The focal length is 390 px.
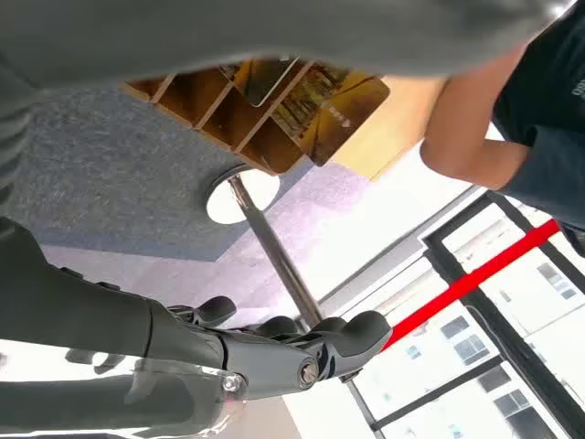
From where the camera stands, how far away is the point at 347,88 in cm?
19.8

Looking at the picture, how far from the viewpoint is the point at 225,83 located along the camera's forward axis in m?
0.188

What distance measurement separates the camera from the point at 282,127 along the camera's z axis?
8.46 inches

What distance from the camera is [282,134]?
0.736ft
